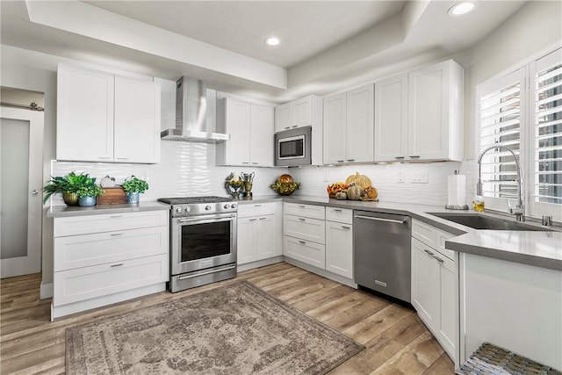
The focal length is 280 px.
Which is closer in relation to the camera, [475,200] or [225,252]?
[475,200]

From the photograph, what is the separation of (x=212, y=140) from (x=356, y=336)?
2929 millimetres

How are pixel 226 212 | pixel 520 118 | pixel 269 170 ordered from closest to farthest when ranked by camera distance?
pixel 520 118, pixel 226 212, pixel 269 170

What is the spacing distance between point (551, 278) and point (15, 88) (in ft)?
13.9

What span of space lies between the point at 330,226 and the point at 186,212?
1.68 metres

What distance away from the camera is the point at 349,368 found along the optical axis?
1.82m

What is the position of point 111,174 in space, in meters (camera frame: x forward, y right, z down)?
(3.29, -1.97, -0.15)

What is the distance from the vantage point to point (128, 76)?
10.5ft

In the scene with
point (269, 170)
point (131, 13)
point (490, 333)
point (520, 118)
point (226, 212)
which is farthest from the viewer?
point (269, 170)

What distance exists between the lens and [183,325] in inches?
92.0

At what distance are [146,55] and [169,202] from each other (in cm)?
156

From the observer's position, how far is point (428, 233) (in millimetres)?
2219

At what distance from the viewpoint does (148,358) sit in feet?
6.22

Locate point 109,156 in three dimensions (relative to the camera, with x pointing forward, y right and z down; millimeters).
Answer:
(3002, -1828, -327)

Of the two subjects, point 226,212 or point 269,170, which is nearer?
point 226,212

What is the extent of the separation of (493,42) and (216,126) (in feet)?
10.8

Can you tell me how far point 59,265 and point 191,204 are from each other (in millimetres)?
1269

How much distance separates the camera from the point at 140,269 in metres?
2.89

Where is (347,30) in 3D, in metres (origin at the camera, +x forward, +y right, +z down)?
(2.92, 0.69, -1.63)

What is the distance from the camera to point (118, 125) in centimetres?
305

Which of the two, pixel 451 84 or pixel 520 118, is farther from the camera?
pixel 451 84

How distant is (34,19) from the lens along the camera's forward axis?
7.60ft

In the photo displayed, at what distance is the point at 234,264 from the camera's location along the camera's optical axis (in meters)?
3.54
